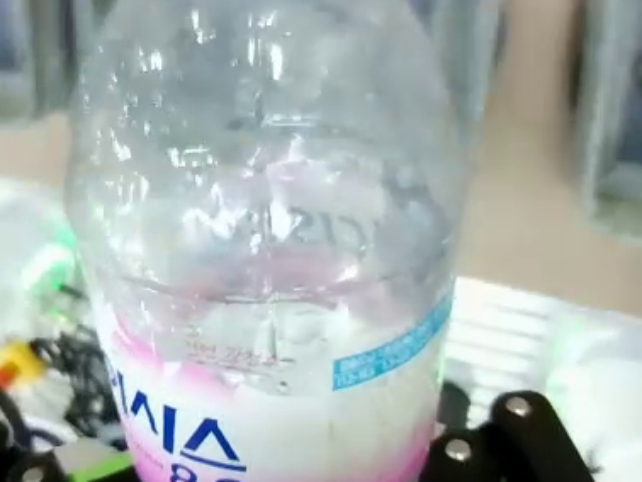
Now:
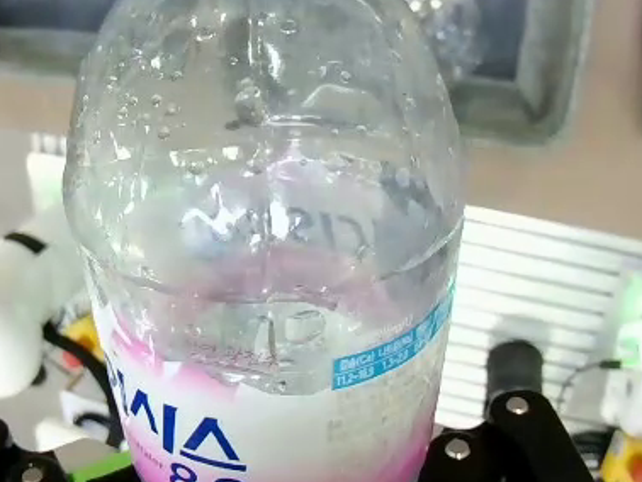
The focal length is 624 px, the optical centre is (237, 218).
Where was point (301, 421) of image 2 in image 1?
moved
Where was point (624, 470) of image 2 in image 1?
out of view
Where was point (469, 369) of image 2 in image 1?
hidden
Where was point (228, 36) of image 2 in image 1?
moved
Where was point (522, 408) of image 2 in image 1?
on the gripper
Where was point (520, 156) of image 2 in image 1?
hidden
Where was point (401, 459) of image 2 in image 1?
on the gripper
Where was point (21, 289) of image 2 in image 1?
out of view
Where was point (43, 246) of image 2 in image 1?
out of view
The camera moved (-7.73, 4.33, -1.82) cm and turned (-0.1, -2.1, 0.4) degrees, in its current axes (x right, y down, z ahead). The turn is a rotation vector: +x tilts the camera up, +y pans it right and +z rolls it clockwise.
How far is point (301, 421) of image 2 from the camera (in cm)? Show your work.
In image 1: it moved, so can't triangulate
Depth by eye ≈ 8.5 cm
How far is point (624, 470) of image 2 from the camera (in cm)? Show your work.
In image 1: out of view, so can't triangulate
Depth by eye ≈ 68.8 cm
